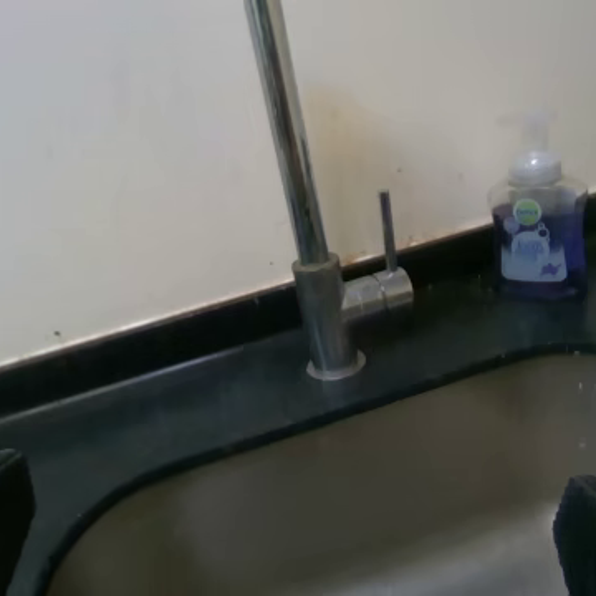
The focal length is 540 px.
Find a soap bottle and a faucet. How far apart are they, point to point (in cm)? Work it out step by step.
Soap bottle: pixel (537, 199), depth ≈ 49.0 cm
Faucet: pixel (338, 303), depth ≈ 43.0 cm
Offset in the image plane ≈ 20.8 cm
Depth offset = 49.0 - 43.0 = 6.0 cm
Total distance = sqrt(offset in the image plane^2 + depth offset^2) = sqrt(20.8^2 + 6.0^2) = 21.6 cm
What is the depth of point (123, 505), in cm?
37.2
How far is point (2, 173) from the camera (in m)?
0.43
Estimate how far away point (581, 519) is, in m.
0.09
